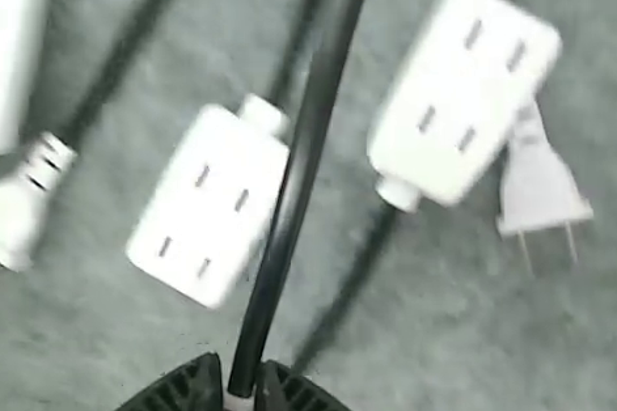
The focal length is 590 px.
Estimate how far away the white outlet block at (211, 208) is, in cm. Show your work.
Physical size ≈ 5.8 cm
Endpoints: (169, 285), (270, 104)
Apparent size = √((270 − 169)² + (285 − 104)²) = 207 px
Distance = focal length × physical size / apparent size = 590 × 5.8 / 207 = 16.5 cm
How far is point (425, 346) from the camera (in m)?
0.194
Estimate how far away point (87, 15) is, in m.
0.166
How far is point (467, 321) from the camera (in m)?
0.192
